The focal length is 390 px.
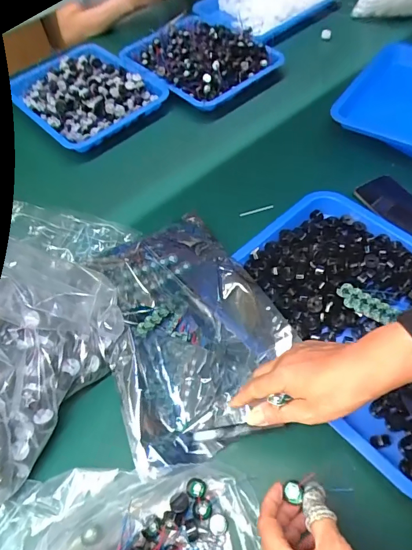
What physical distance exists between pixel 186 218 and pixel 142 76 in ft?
1.244

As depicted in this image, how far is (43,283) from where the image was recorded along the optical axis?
0.434m

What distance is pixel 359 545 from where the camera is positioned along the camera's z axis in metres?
0.437

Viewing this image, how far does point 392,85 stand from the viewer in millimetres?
731

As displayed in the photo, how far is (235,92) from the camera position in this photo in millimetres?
783

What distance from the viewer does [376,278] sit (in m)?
0.570

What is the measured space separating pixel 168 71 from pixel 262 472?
2.551 ft

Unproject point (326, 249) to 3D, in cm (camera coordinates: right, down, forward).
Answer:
(17.3, -3.7, 56.0)

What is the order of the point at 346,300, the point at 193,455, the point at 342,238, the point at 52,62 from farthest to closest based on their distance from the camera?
the point at 52,62
the point at 342,238
the point at 346,300
the point at 193,455

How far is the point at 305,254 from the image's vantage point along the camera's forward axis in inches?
22.13

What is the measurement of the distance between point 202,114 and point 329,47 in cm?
32.8

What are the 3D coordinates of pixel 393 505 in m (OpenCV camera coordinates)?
(0.211, 0.259, 0.440)

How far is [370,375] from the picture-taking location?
1.082 feet

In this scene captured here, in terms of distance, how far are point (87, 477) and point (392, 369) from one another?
1.159 ft

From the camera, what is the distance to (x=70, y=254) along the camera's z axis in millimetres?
635

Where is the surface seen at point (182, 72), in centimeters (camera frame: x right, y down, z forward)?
(-4.8, -41.8, 80.8)

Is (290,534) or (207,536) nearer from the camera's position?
(290,534)

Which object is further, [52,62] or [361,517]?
[52,62]

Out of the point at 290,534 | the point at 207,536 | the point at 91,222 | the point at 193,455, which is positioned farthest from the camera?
the point at 91,222

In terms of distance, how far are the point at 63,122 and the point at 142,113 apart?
16.1cm

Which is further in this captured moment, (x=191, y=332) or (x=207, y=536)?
(x=191, y=332)

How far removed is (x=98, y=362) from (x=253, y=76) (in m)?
0.634

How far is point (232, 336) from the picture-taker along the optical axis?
0.525 m
